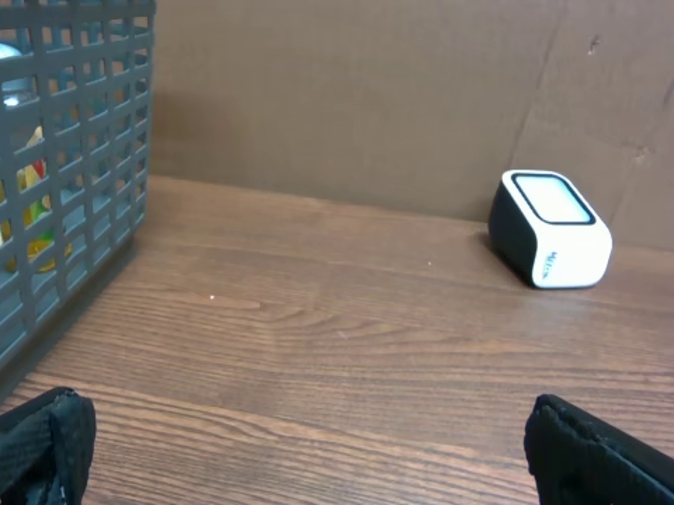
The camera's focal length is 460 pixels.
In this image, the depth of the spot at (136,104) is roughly 35.5 cm.
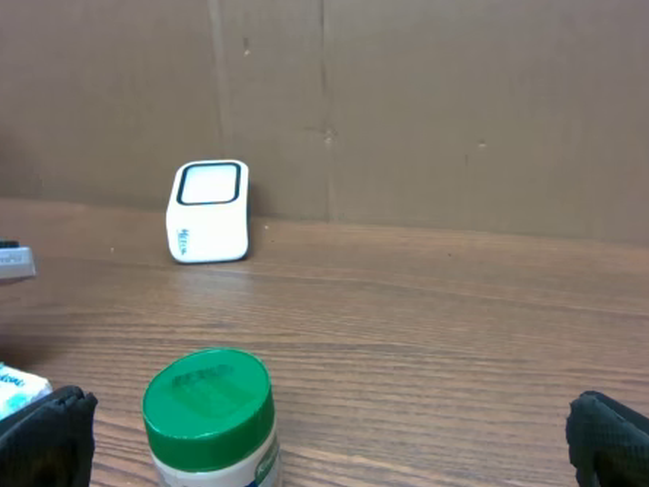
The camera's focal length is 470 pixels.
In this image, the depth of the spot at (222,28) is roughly 59.0 cm.
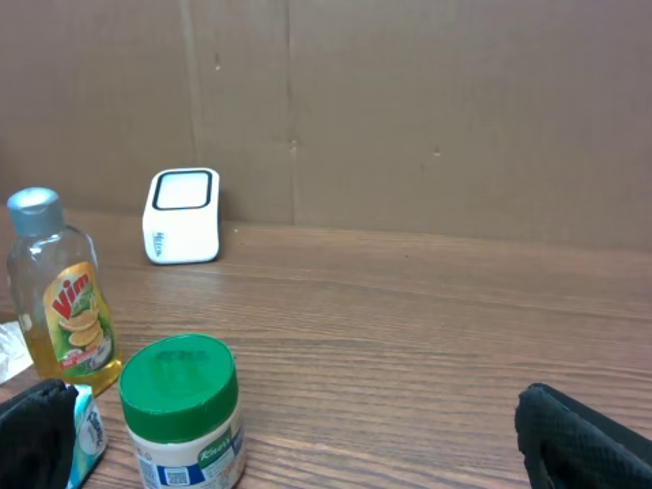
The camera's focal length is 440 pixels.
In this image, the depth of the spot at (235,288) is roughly 49.0 cm.
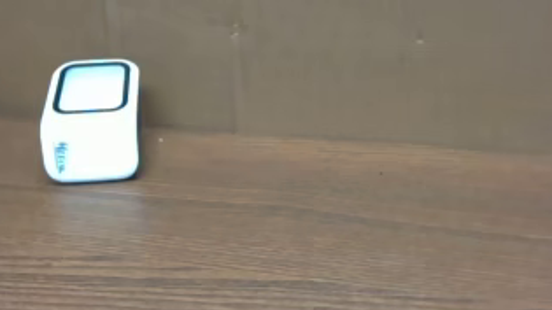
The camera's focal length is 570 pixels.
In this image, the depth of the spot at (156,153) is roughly 60.8 cm.
